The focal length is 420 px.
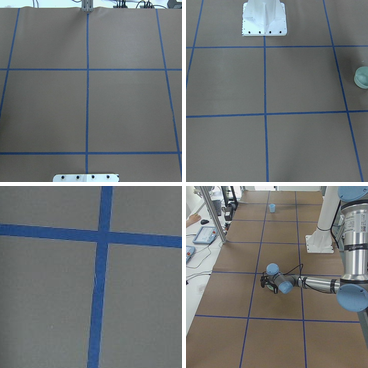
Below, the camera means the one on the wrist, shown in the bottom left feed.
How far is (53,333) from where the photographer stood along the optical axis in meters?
0.374

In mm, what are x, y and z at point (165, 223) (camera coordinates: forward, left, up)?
(381, -64, 47)

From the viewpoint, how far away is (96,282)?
0.377 m

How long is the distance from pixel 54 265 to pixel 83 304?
0.142 ft

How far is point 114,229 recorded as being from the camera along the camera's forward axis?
376mm

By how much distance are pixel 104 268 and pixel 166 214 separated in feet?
0.238

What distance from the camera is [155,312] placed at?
0.384 metres

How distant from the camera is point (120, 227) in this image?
377 millimetres

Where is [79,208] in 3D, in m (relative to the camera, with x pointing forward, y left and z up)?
(0.372, 0.010, 0.060)

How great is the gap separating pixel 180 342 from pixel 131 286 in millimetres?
65

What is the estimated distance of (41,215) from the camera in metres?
0.368

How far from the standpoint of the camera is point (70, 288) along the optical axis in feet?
1.227

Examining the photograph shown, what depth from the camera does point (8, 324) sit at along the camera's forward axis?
1.212ft

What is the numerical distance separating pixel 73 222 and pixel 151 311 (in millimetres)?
104

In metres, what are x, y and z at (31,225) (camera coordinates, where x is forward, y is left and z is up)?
(0.368, 0.052, 0.045)

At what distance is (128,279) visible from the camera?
1.245 ft

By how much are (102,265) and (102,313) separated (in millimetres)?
42

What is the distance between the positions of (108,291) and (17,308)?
81 mm
